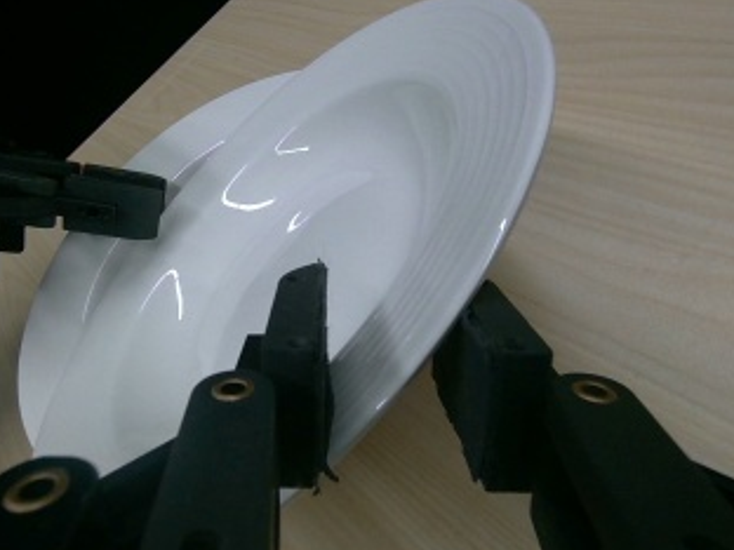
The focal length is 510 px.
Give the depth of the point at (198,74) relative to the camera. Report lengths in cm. 40.2
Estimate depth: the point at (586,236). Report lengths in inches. 7.9
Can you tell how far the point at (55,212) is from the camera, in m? 0.208
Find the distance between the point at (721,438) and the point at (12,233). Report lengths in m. 0.281
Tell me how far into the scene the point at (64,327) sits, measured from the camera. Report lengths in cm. 22.2
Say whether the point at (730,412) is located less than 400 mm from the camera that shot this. yes
